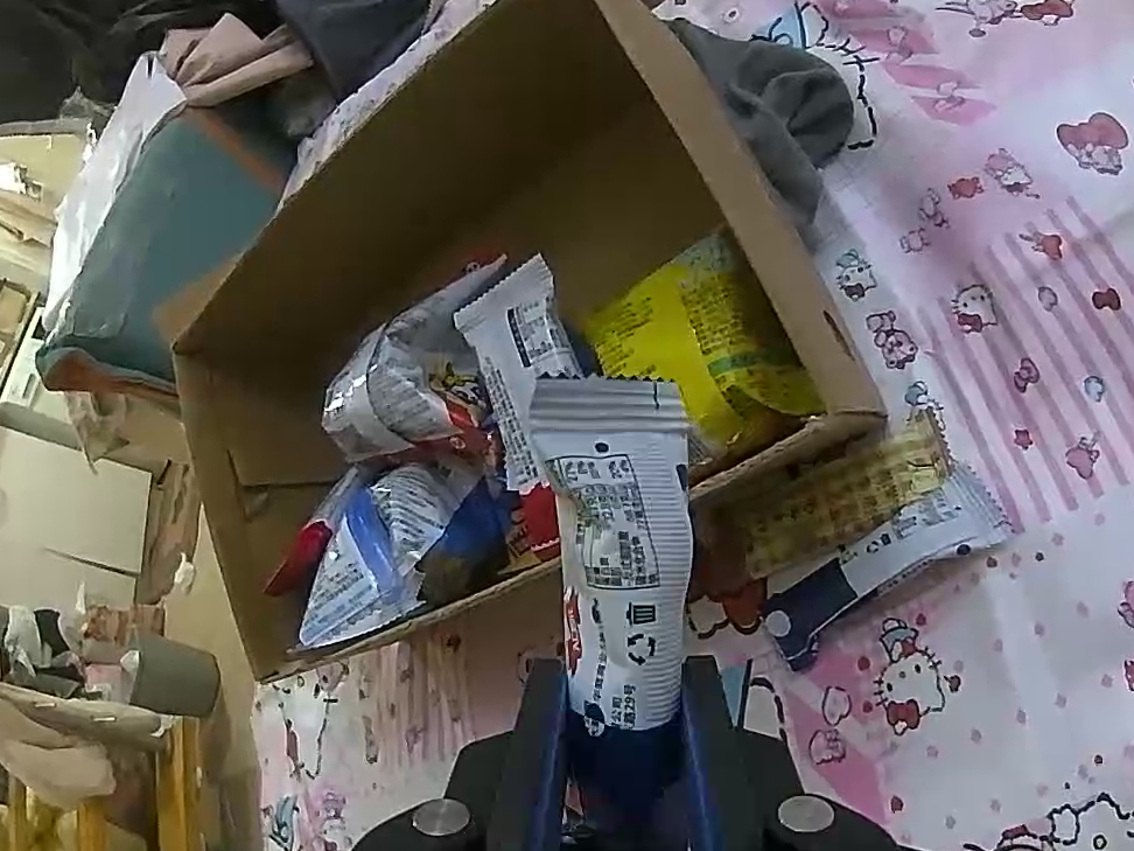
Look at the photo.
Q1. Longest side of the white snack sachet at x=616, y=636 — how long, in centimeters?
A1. ~5.5 centimeters.

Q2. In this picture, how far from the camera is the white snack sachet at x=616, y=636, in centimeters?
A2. ~10.6 centimeters.

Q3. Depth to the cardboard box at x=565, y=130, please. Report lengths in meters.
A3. ~0.290 meters.

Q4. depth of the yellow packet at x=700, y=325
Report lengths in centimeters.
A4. ~23.3 centimeters.

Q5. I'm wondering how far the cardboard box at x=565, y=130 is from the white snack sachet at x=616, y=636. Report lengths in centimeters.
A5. ~26.2 centimeters.

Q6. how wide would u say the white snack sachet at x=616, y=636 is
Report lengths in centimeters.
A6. ~2.0 centimeters.

